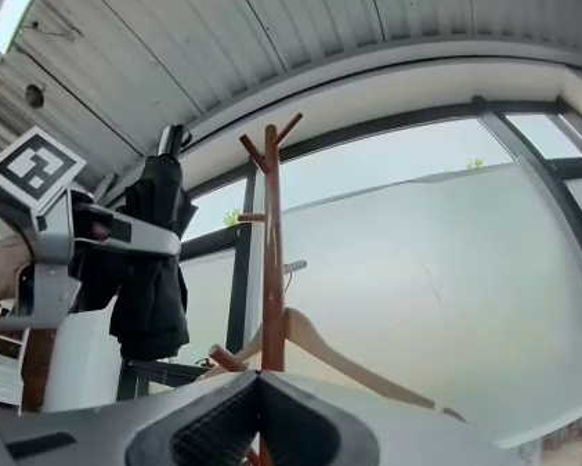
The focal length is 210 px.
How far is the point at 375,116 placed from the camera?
1320mm

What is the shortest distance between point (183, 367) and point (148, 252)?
984 millimetres

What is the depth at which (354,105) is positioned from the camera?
1262mm

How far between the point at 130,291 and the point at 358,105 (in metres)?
1.524

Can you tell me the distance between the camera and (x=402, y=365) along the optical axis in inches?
25.10

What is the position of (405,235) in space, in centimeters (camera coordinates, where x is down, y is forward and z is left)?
(0.0, 90.4, -51.4)

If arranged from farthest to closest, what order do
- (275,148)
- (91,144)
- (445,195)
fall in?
(91,144) → (445,195) → (275,148)

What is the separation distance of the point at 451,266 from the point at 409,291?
20.7 cm

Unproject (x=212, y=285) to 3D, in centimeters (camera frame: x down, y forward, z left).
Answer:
(31.8, 119.3, 48.5)

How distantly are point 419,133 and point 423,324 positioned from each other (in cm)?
114.8

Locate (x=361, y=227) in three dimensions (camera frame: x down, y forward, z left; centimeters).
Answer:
(-3.1, 100.7, -33.9)

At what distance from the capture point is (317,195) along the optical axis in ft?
4.068

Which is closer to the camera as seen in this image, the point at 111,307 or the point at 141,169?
the point at 111,307

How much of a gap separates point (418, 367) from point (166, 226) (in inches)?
34.59

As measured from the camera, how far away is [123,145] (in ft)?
5.197

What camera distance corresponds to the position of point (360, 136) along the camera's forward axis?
4.426ft

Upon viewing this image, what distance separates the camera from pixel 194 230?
5.021 feet

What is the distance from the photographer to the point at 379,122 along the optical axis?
4.364 ft

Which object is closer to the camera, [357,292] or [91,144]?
[357,292]

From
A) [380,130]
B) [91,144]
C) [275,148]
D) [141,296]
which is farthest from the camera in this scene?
[91,144]

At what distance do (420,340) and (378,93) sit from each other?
1349mm

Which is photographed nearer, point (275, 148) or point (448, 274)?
point (275, 148)

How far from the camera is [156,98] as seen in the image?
4.371 ft
